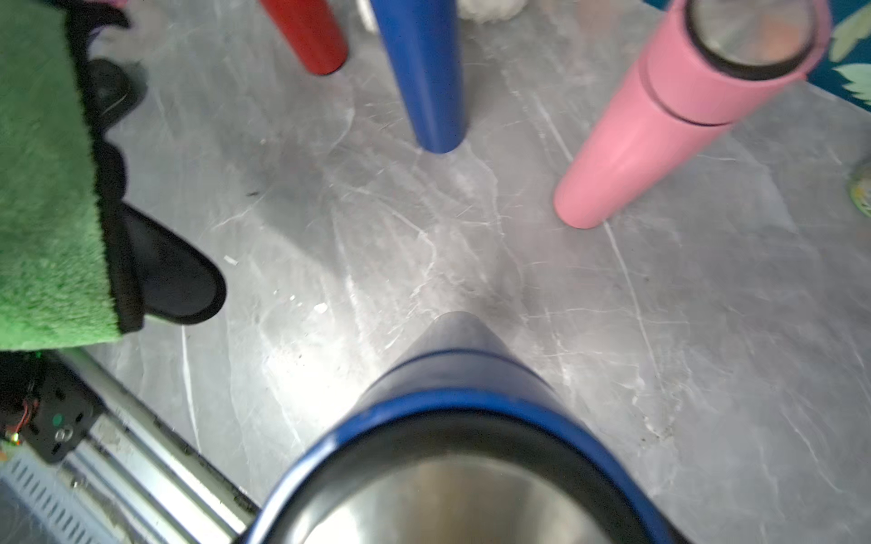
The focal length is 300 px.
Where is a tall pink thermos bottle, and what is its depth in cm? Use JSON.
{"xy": [724, 51], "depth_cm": 13.1}
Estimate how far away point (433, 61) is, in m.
0.23
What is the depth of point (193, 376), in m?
0.34
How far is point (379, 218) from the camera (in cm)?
36.1
